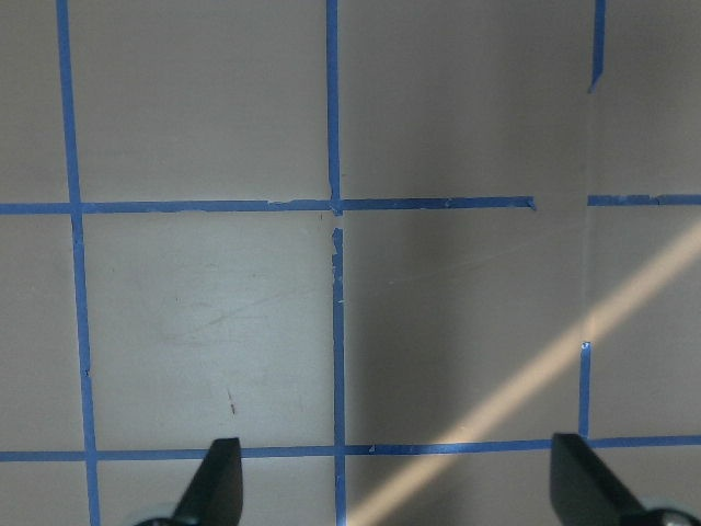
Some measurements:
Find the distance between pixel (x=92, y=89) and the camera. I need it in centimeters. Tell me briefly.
I'd estimate 45.6 cm.
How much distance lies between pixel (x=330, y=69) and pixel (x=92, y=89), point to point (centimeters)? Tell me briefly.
approx 21.5 cm
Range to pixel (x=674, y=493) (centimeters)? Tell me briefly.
Roughly 51.2 cm.
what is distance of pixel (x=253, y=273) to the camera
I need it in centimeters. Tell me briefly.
47.8 cm.
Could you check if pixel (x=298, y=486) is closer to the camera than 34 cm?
nope
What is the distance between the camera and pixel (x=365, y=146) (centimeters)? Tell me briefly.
Depth: 46.8 cm.
